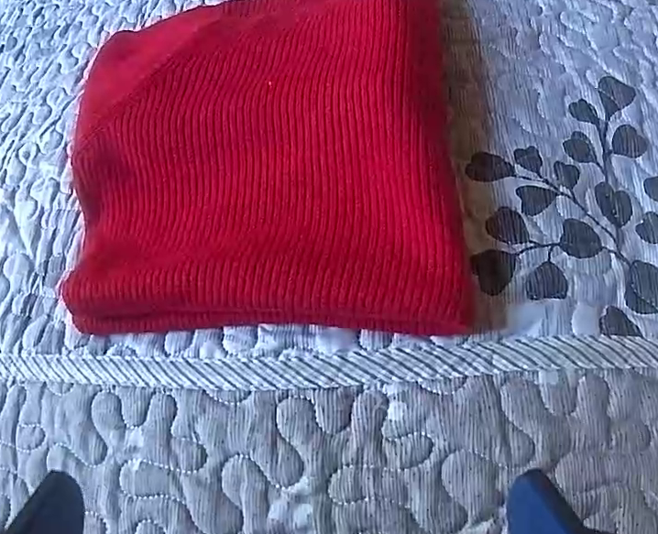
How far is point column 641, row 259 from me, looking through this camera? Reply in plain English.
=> Point column 641, row 259 sits about 25.7 cm away.
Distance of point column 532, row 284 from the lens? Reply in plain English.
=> Looks like 26.0 cm.
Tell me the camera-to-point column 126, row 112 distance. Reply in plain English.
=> 32.3 cm, roughly.
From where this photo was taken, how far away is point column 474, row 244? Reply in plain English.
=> The depth is 27.3 cm.
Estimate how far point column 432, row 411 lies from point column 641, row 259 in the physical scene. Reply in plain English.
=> Looks like 13.5 cm.
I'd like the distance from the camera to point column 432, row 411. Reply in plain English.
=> That's 24.1 cm.
